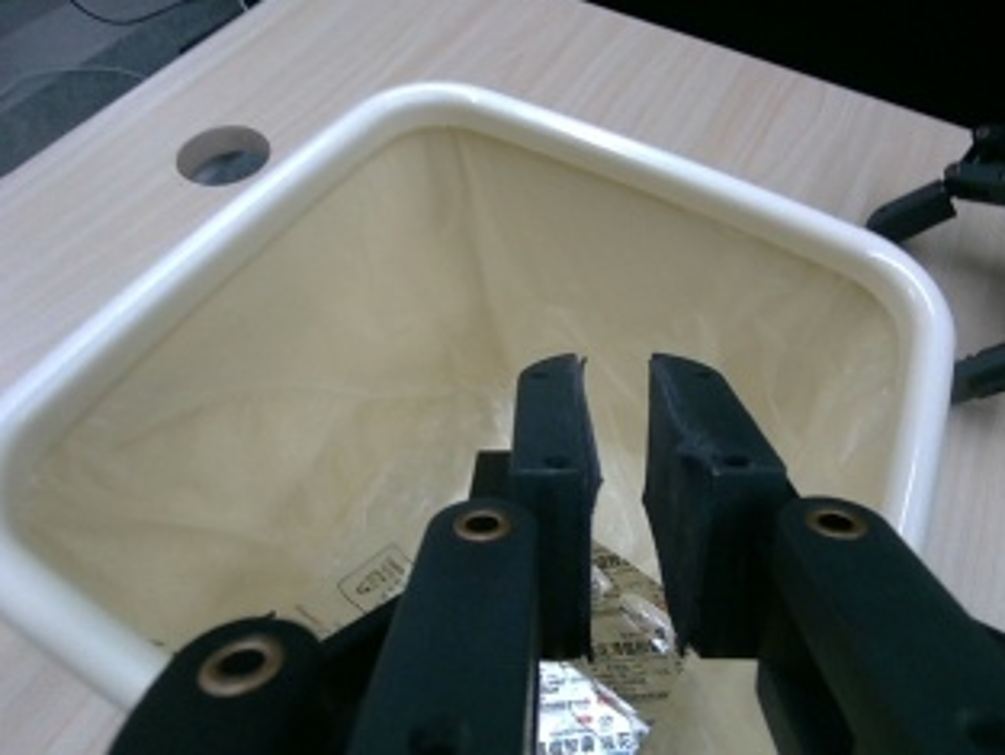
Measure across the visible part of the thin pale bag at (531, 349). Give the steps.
Real size ≈ 17.6 cm
Edge pixels: (60, 435), (869, 289)
Size in pixels = √((869 - 60)² + (435 - 289)²) = 822 px
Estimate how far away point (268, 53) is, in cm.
43.5
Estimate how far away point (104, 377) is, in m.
0.13
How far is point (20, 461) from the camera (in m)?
0.12
